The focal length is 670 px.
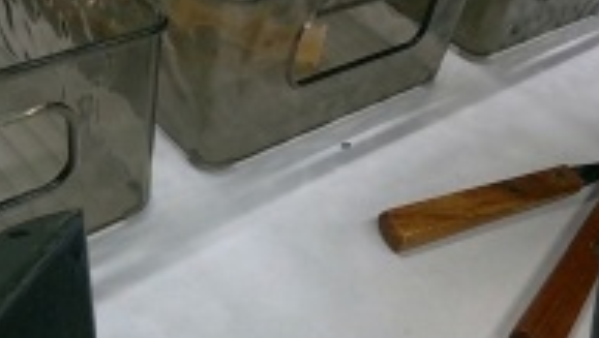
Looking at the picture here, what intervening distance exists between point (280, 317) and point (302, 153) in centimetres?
8.6

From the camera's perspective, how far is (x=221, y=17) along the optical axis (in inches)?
8.62

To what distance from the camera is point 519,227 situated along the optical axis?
0.905 ft

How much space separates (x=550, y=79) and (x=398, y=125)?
116mm

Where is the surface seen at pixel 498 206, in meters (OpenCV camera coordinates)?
(0.079, 0.015, 0.269)

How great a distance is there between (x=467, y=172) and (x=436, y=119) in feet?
0.122

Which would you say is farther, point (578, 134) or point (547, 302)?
point (578, 134)

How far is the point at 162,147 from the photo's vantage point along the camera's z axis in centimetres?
27.1

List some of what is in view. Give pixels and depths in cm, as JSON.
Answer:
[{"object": "knife", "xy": [585, 249], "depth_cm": 25.5}]

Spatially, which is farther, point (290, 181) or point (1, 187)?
point (290, 181)

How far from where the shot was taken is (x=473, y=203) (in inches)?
10.51

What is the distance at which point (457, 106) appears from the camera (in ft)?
1.105

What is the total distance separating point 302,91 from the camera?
0.271m

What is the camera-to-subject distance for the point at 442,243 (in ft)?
0.852

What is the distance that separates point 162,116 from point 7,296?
204 millimetres

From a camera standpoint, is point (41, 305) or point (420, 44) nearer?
point (41, 305)

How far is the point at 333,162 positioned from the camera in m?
0.284

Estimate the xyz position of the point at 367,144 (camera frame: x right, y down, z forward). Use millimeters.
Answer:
(30, -11, 299)
